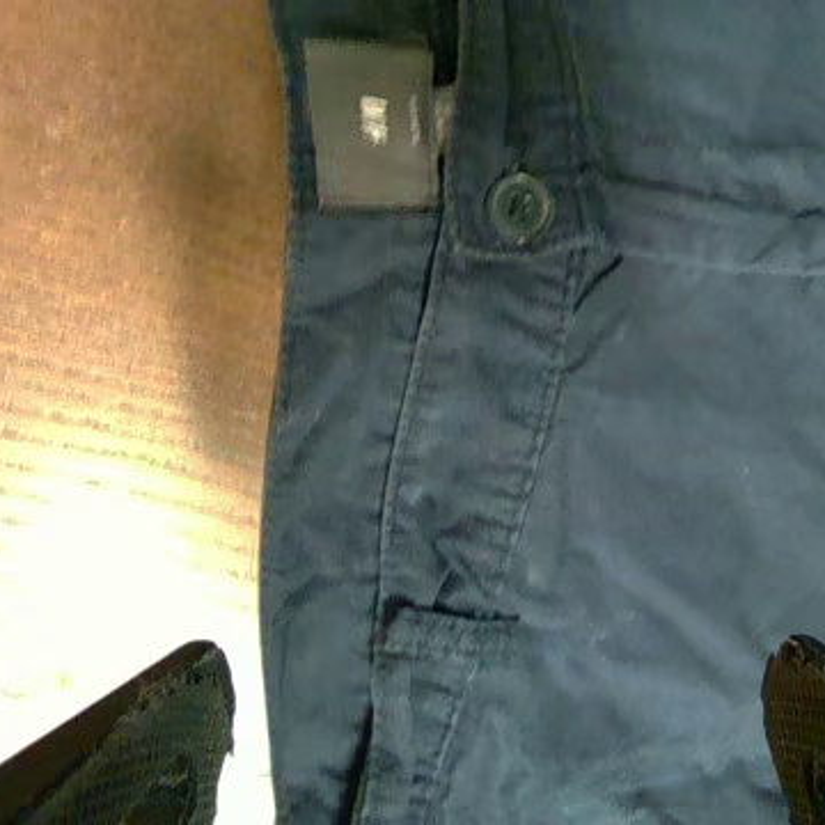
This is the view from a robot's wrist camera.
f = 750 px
In what sideways direction, relative to this photo, does the small black tag seen at (370, 79) have to be moved to line up with the gripper? Format: JSON
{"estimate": "right"}
To end up at the small black tag seen at (370, 79), should the navy fabric seen at (674, 434) be nudged left or right? Format: JSON
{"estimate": "left"}
As seen in this image, should the gripper go down or up to line up with the small black tag seen at (370, 79)? Format: JSON
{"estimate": "up"}
With respect to the image's vertical axis, is the small black tag seen at (370, 79) displaced down or up from the navy fabric seen at (674, 434)? Format: JSON
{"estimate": "up"}
